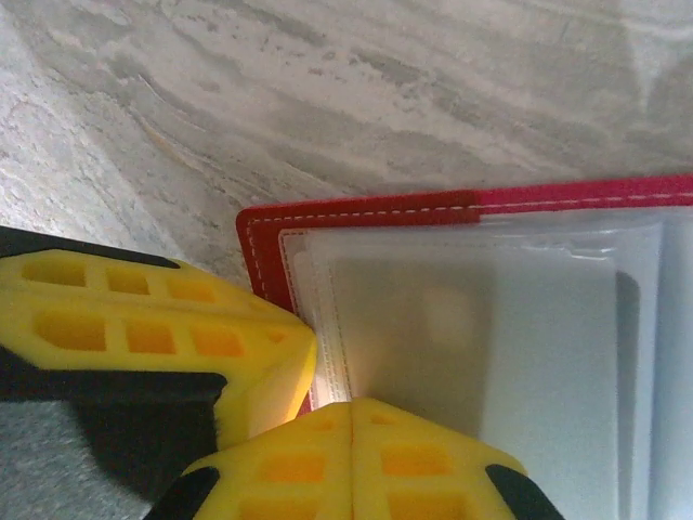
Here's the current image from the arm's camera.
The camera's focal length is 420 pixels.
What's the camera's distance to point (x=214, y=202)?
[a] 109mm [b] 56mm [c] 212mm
a
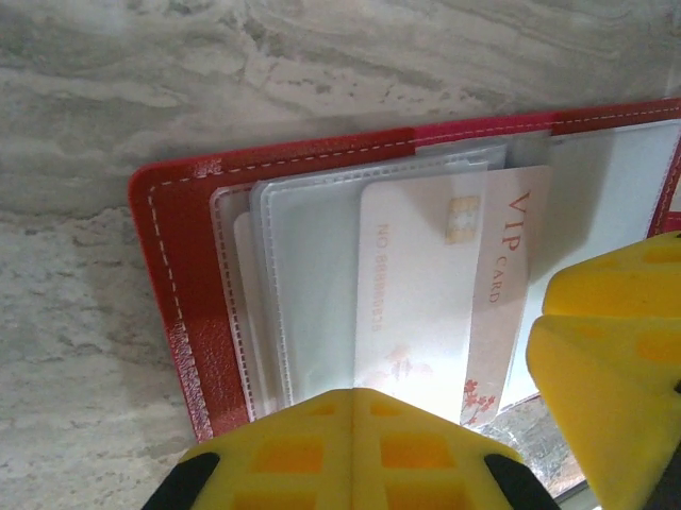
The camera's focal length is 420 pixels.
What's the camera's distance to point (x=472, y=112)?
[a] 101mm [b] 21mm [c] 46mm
a
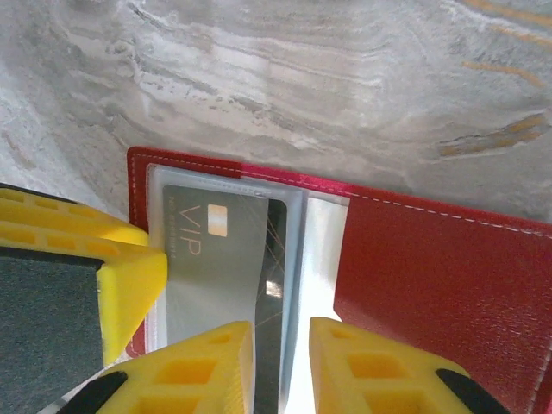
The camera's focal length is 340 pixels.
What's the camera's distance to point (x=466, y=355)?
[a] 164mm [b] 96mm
b
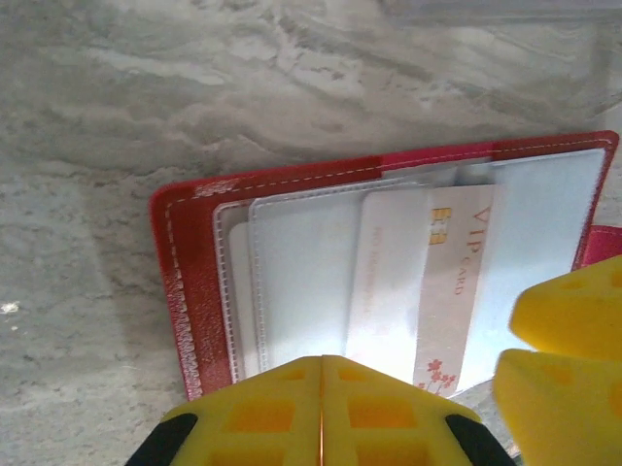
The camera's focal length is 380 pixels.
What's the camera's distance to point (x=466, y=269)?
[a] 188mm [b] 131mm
b
